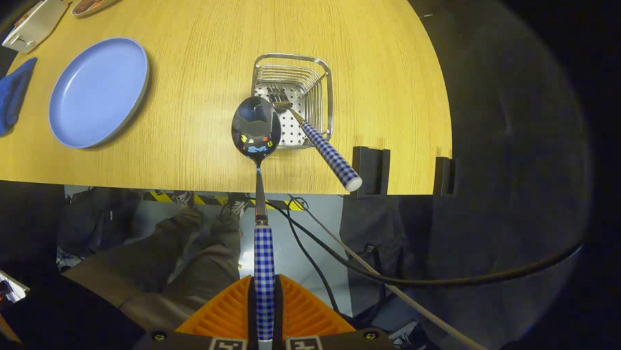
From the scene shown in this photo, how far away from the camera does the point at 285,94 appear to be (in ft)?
0.91

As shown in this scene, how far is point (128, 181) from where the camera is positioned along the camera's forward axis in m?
0.24

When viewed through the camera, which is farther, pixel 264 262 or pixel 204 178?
pixel 204 178

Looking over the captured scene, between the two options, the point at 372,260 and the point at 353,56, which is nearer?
the point at 353,56

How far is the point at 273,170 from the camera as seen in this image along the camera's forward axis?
0.30m

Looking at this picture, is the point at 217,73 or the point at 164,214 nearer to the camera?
the point at 217,73

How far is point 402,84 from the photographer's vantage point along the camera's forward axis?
0.34 m

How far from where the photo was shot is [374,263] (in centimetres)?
129.0

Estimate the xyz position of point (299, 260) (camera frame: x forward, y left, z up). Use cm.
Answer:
(115.9, 4.6, -53.5)

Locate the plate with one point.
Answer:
[98, 91]

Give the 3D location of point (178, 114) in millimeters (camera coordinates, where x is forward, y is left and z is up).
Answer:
(256, 173, 99)

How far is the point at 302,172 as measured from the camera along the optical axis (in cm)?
30.6

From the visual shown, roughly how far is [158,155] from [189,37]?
0.22 m

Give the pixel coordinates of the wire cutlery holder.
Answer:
(296,80)

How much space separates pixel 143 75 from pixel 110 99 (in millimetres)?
67

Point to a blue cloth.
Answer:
(6,100)

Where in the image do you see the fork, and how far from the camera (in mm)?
(318,141), 169 mm

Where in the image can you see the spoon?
[256, 129]

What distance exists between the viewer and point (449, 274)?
0.61m

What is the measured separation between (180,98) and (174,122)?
0.04 m

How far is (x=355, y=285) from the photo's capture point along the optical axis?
1238mm

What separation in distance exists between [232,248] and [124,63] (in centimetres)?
65.6
